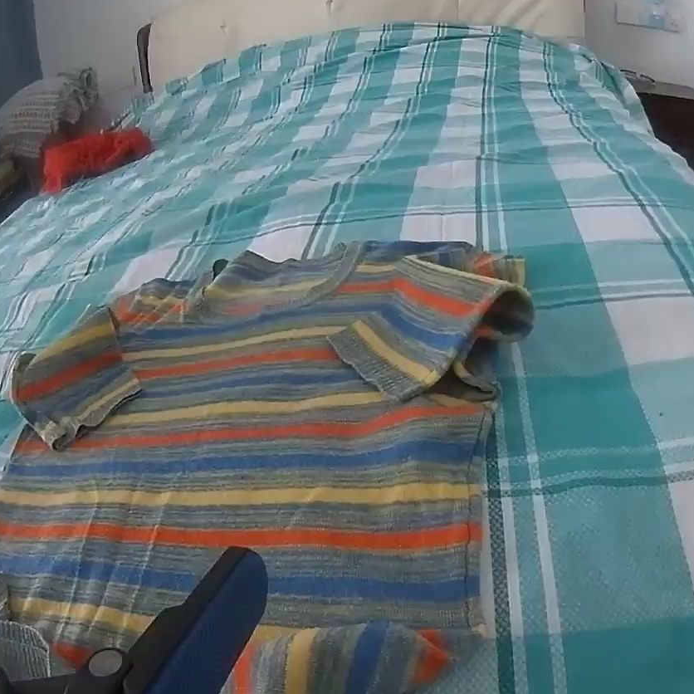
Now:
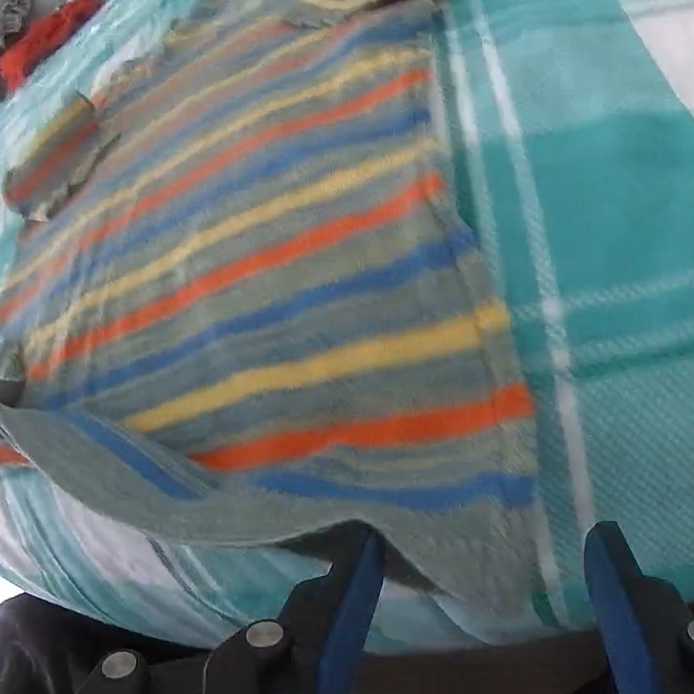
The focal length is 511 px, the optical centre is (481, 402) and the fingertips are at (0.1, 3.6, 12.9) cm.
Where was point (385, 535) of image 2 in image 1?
out of view
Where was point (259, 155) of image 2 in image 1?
[301, 564]
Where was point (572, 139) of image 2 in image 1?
[604, 642]
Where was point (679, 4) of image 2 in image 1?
out of view
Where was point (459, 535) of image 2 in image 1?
out of view
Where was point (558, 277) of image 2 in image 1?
out of view
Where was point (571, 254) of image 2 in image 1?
out of view
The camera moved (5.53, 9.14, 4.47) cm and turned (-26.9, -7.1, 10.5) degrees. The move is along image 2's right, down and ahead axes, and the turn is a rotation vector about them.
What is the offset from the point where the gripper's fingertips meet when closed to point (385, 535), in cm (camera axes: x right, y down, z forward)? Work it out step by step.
Match in image 1: out of view, so can't triangulate
Depth by eye ≈ 13.6 cm
Right of the camera ≈ -2.7 cm
Down from the camera ≈ 3.7 cm
From the fingertips = (right, down, depth) - fingertips = (-2.7, 3.7, 13.6) - (0.1, 3.6, 12.9) = (-2.8, 0.1, 0.7) cm
Between the fingers? maybe
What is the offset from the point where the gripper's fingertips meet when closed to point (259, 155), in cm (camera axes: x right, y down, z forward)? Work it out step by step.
Match in image 1: (301, 564)
Lens distortion: too large to triangulate
Depth by eye ≈ 20.7 cm
Right of the camera ≈ -10.6 cm
Down from the camera ≈ -11.8 cm
From the fingertips = (right, down, depth) - fingertips = (-10.6, -11.8, 20.7) - (0.1, 3.6, 12.9) = (-10.7, -15.4, 7.8) cm
Between the fingers? no
